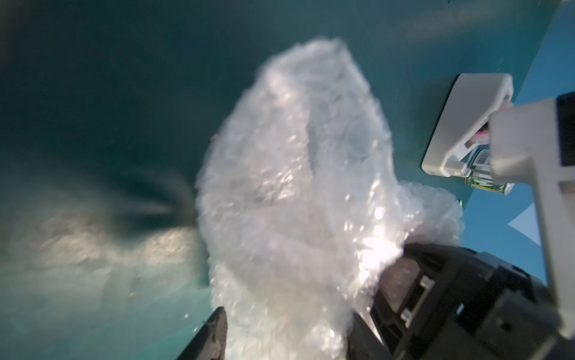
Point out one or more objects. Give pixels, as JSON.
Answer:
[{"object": "bubble wrap", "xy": [292, 193]}]

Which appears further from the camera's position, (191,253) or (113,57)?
(191,253)

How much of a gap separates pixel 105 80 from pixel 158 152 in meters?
0.03

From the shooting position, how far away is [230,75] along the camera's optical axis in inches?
4.26

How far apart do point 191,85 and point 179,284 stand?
0.12m

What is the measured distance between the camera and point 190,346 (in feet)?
0.22

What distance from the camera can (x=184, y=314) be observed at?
0.466 ft

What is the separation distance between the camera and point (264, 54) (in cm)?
11.5

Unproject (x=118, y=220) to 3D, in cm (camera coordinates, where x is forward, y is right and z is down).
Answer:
(10.1, -8.4, 1.7)

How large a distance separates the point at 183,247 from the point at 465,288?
0.15 meters

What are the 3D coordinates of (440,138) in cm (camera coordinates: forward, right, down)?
(24.8, 19.2, -5.3)

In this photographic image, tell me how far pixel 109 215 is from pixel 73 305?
0.05 meters

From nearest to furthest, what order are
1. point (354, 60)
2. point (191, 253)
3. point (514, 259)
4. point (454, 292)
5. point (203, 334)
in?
1. point (203, 334)
2. point (454, 292)
3. point (191, 253)
4. point (354, 60)
5. point (514, 259)

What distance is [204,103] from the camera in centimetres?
10.6

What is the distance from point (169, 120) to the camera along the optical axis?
9.9 centimetres

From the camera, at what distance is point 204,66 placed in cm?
10.0

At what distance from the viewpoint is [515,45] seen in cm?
33.6

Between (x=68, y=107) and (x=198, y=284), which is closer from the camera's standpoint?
(x=68, y=107)
